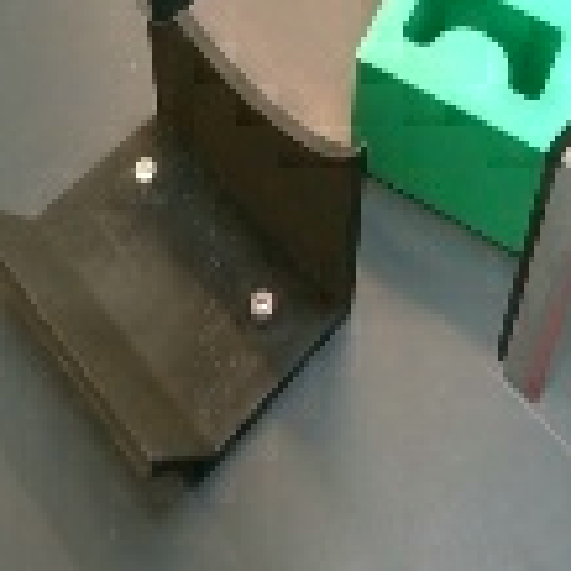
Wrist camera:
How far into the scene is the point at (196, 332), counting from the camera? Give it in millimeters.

about 331 mm

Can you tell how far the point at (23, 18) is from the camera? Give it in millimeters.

about 425 mm

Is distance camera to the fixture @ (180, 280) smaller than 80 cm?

yes

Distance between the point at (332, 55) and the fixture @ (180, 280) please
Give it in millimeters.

about 131 mm

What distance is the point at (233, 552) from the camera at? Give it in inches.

about 12 in

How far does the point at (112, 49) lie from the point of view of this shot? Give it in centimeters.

about 41 cm

